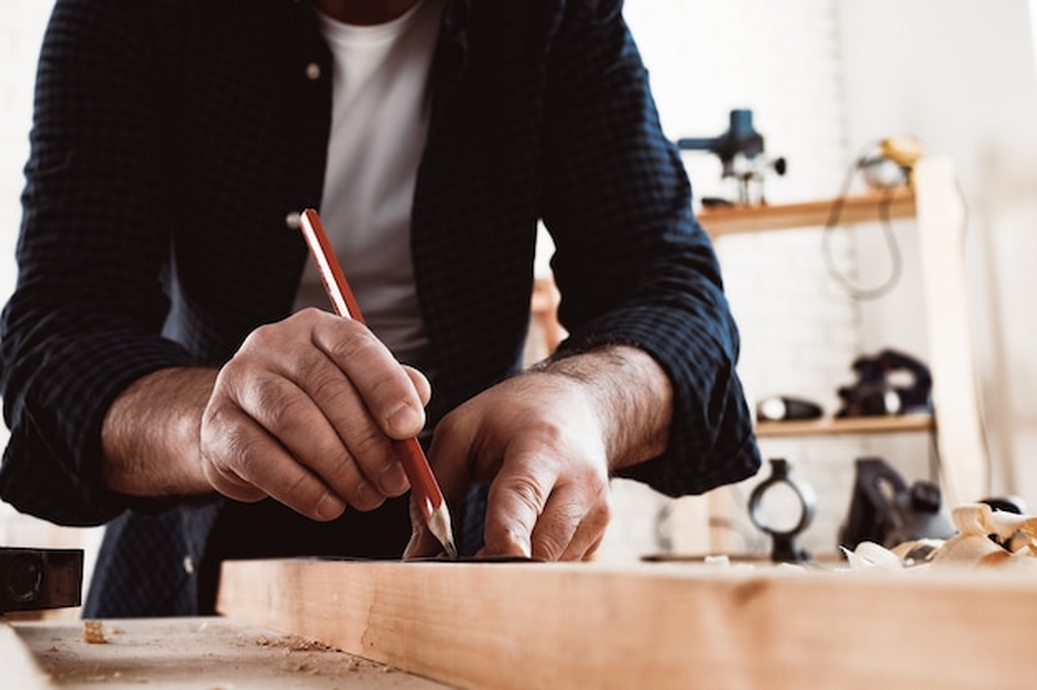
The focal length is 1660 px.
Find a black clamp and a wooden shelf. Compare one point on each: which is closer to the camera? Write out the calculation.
Black clamp: pixel (805, 513), depth ≈ 218.5 cm
Wooden shelf: pixel (807, 214), depth ≈ 245.3 cm
Comparison: 218.5 < 245.3
Closer to the camera: black clamp
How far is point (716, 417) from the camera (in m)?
1.391
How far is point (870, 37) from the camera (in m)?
2.883
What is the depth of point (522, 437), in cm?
123.5
